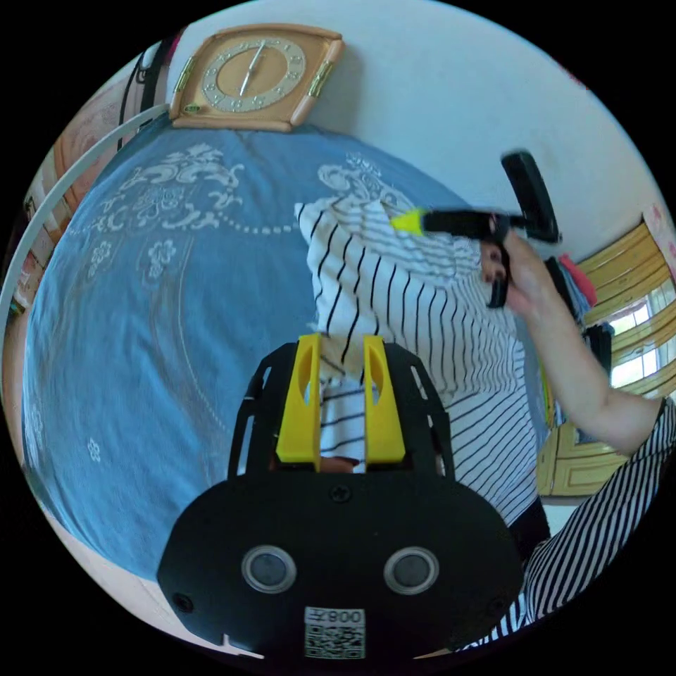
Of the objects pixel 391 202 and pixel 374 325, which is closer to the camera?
pixel 374 325

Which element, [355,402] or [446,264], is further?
[446,264]

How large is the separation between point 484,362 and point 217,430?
0.528 metres

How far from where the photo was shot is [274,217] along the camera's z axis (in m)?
0.298

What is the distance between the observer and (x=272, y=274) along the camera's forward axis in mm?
268

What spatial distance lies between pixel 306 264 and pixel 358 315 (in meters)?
0.116

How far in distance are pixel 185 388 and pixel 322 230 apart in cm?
31.3

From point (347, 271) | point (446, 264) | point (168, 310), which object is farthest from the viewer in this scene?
point (446, 264)

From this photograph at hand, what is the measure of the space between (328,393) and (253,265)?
0.693ft

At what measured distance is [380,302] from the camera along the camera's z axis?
0.321 meters

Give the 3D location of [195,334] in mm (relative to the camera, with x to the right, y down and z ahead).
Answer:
(-183, -10, 205)

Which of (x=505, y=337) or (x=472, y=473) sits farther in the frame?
(x=505, y=337)

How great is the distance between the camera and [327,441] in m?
0.231

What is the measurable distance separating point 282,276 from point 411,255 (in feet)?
0.959

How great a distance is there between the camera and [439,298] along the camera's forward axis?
1.267 ft

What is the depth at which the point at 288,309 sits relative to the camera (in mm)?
264

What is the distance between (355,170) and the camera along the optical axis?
17.59 inches

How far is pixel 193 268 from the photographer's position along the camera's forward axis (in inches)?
8.73

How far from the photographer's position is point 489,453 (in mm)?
342

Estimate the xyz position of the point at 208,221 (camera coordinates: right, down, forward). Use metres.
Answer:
(-0.225, -0.203, 0.246)

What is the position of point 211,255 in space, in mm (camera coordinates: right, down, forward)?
(-194, -128, 237)

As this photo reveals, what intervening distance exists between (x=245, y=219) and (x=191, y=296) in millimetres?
165

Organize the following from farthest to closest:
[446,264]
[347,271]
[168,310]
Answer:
[446,264] → [347,271] → [168,310]
